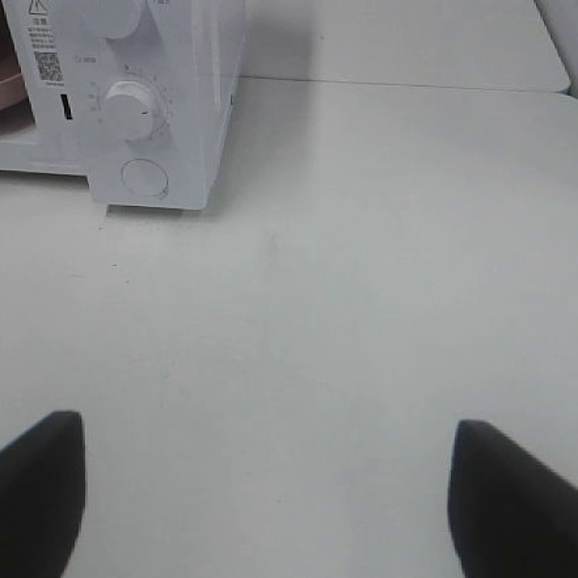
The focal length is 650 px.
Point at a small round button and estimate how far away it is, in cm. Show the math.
Pixel: (144, 177)
Endpoints: (122, 177), (167, 177)
Apparent span = 167 - 122 = 45 px
True span ~ 3.4 cm
Depth = focal length * true span / apparent span = 650 * 3.4 / 45 = 49.1 cm
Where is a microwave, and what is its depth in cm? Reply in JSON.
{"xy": [112, 92], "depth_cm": 43.5}
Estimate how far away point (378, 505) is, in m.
0.367
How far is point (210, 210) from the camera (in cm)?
54.0
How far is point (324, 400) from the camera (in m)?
0.414
